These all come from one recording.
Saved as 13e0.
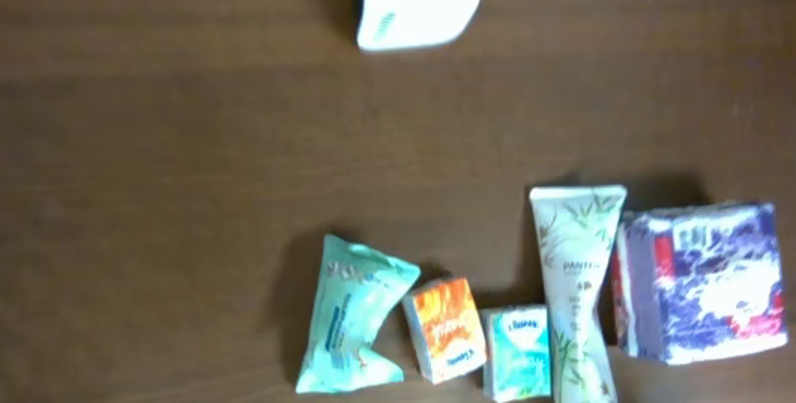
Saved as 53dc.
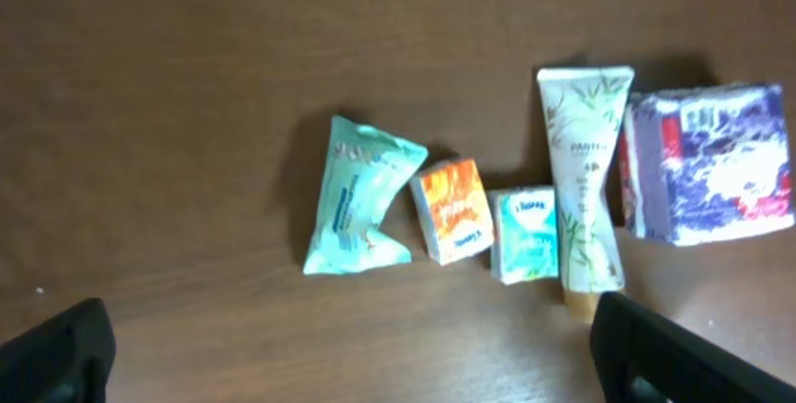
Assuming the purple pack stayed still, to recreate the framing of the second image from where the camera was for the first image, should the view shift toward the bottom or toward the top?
Toward the bottom
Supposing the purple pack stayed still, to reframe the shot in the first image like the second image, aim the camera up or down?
Down
